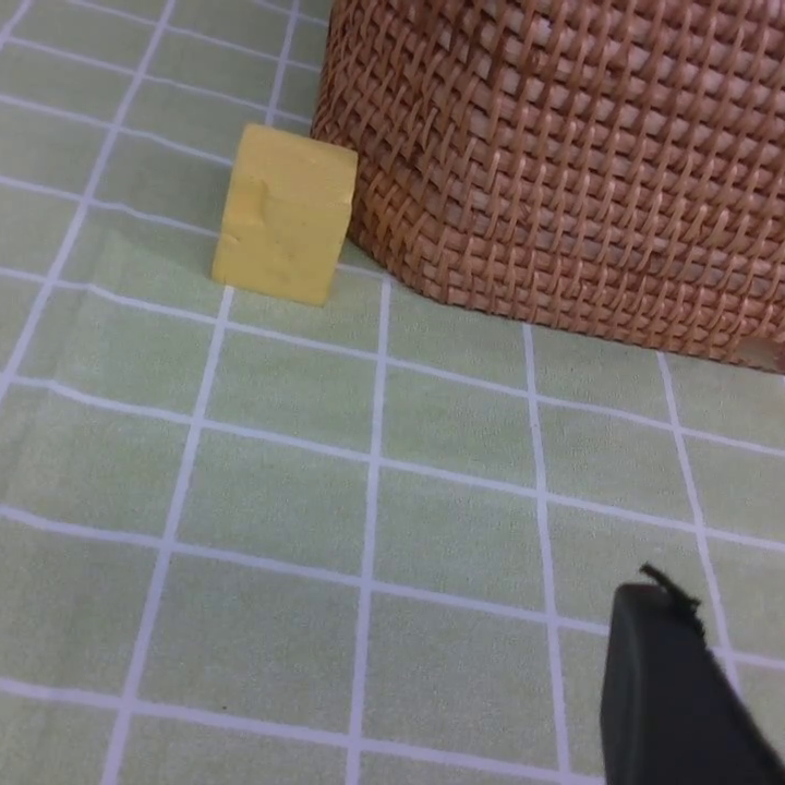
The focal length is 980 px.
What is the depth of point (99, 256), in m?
0.278
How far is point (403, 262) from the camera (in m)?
0.303
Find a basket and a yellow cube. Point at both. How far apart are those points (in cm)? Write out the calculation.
Basket: at (734, 181), depth ≈ 27.4 cm
Yellow cube: at (288, 205), depth ≈ 26.6 cm
Offset in the image plane ≈ 12.3 cm
Depth offset = 27.4 − 26.6 = 0.8 cm
Total distance = √(offset in the image plane² + depth offset²) = √(12.3² + 0.8²) = 12.3 cm
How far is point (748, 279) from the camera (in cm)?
29.7
